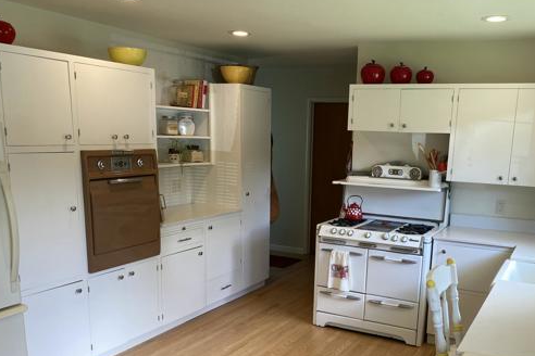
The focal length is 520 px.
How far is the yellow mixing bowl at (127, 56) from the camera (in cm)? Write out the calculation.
Endpoints: (107, 51), (146, 56)
Physical size ≈ 28.6 cm
Size in pixels = √((146 − 107)² + (56 − 51)²) = 39 px
Depth = focal length × physical size / size in pixels = 520 × 28.6 / 39 = 381.3 cm
